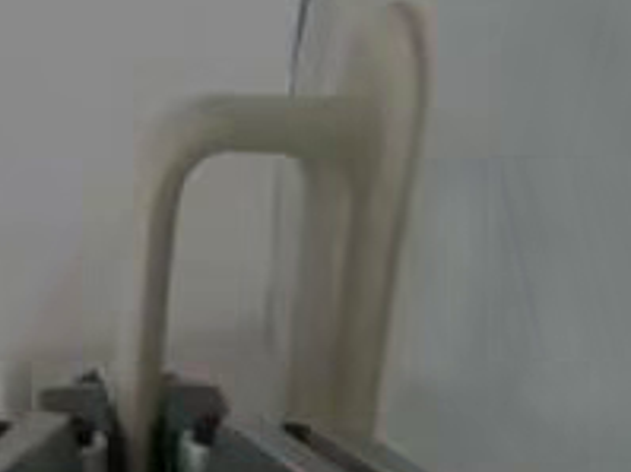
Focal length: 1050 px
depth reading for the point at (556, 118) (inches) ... 14.5
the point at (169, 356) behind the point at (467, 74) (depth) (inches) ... 9.3
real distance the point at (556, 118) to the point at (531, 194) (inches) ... 1.2
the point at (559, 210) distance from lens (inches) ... 14.4
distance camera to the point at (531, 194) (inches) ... 15.3
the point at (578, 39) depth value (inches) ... 13.9
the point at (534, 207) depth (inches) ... 15.2
